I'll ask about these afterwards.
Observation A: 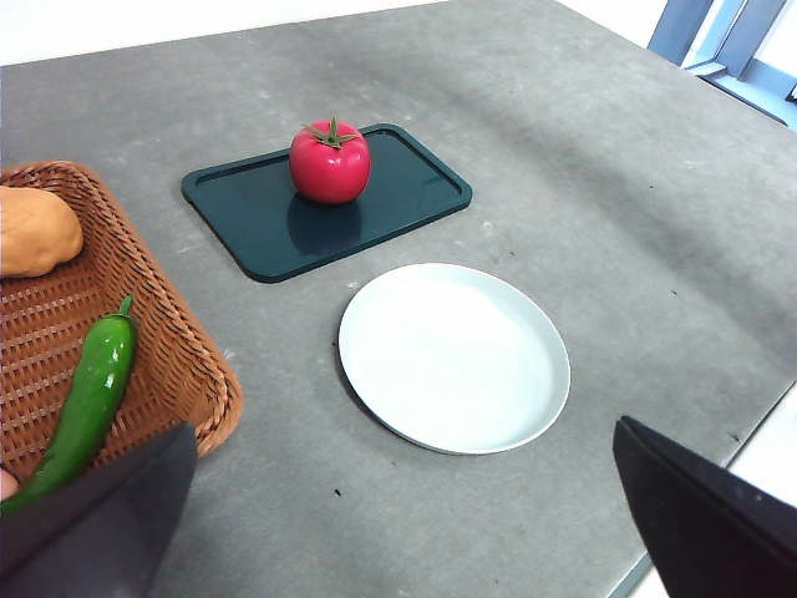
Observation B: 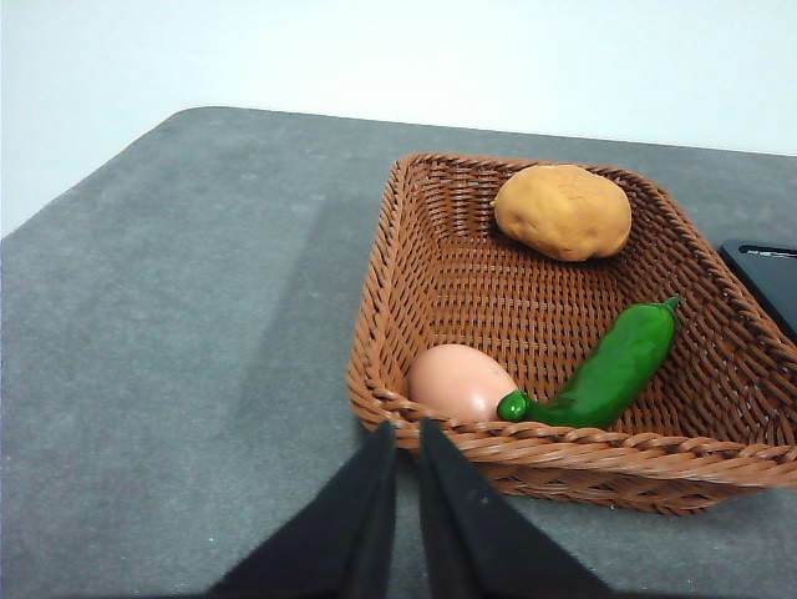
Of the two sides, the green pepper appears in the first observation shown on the left.
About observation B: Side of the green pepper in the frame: right.
